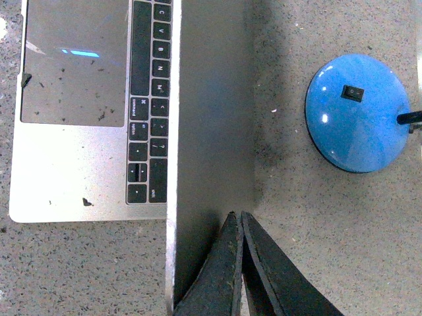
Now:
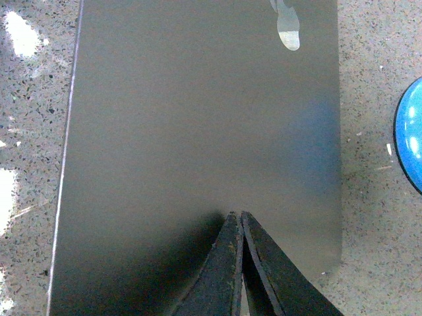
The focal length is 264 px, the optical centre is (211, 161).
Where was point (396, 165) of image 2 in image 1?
[306, 136]
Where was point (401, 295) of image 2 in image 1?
[307, 242]
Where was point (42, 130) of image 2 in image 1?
out of view
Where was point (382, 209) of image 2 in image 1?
[293, 173]
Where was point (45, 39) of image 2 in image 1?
out of view
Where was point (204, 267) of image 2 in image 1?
on the gripper
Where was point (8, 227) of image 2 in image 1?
out of view
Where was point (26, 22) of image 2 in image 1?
out of view
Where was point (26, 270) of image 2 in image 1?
out of view
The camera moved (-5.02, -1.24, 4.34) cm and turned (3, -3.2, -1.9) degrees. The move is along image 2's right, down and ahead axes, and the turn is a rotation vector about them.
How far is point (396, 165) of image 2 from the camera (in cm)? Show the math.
Match in image 1: (306, 136)
Lens distortion: small
Without the rotation = (306, 136) rotated by (-3, 3.2, 1.9) degrees = (323, 153)
Disparity in x = 323 - 396 = -73 px
Pixels from centre = 323 - 211 = 112 px
Depth = (focal length * move right - pixels from centre * move ahead) / disparity = (264 * (-5.02) - 112 * 4.34) / (-73) = (-1325.28 - 486.08) / (-73) = -1811.36 / (-73) = 24.8 cm
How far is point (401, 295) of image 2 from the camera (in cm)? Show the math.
Match in image 1: (307, 242)
Lens distortion: small
Without the rotation = (307, 242) rotated by (-3, 3.2, 1.9) degrees = (323, 263)
Disparity in x = 323 - 401 = -78 px
Pixels from centre = 323 - 211 = 112 px
Depth = (focal length * move right - pixels from centre * move ahead) / disparity = (264 * (-5.02) - 112 * 4.34) / (-78) = (-1325.28 - 486.08) / (-78) = -1811.36 / (-78) = 23.2 cm
